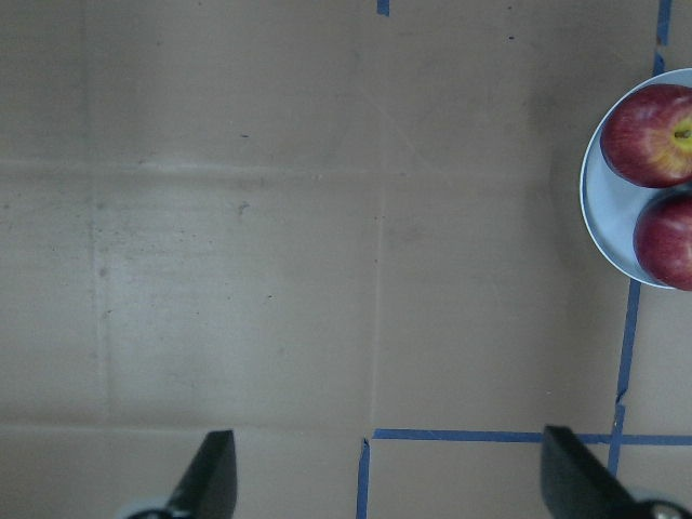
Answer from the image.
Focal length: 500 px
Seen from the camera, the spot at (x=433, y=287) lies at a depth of 44.6 centimetres.
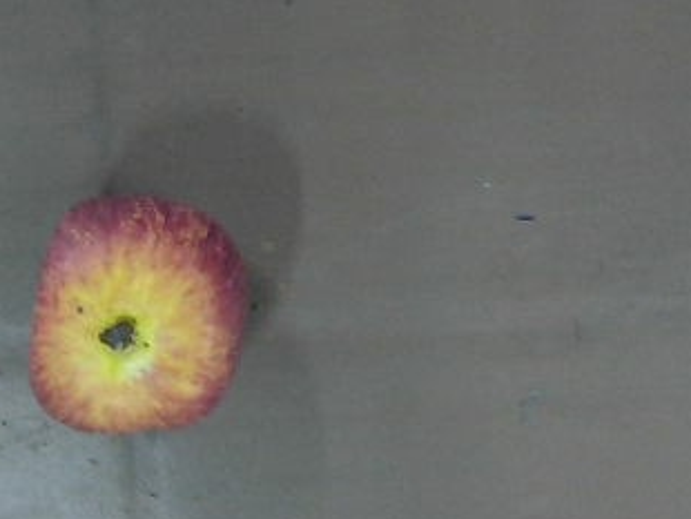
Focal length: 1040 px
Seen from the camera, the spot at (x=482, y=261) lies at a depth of 33.8 centimetres.
